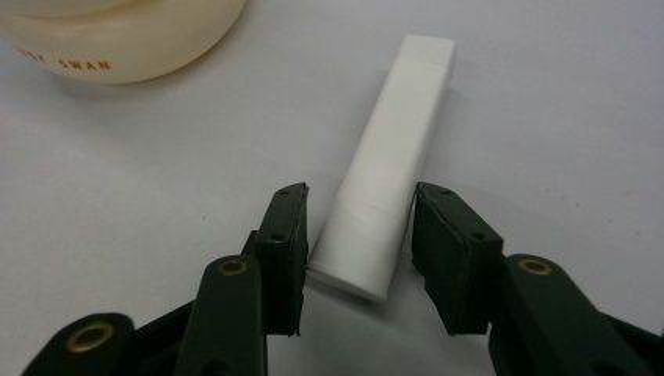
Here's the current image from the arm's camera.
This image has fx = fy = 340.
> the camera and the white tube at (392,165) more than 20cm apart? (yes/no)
No.
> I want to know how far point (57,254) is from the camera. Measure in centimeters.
Approx. 11.5cm.
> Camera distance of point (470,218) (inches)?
Approx. 3.0in.
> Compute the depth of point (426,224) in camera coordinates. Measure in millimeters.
Approx. 83mm.
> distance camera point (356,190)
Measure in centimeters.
Approx. 9.8cm.
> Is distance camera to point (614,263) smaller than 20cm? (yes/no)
Yes.
